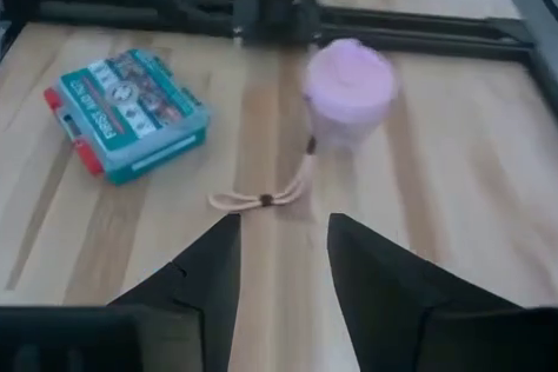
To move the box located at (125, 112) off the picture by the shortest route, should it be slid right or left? left
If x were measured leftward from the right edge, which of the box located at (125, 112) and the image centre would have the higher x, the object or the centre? the object
